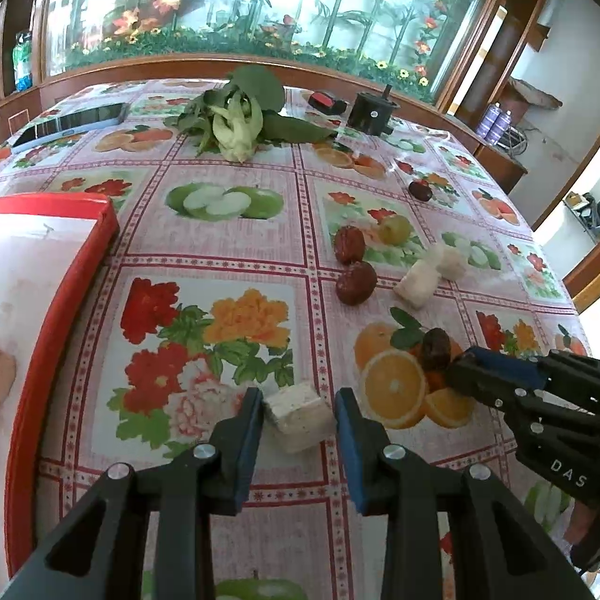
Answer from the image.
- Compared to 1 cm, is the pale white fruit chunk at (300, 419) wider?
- yes
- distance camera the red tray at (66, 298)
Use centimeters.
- Approximately 9.9 cm.
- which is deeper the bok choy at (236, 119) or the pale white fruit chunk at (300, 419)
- It's the bok choy.
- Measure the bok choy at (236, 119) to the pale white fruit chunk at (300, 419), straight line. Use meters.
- Estimated: 0.244 m.
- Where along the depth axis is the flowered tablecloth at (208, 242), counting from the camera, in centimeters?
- It's roughly 16.9 cm from the lens.
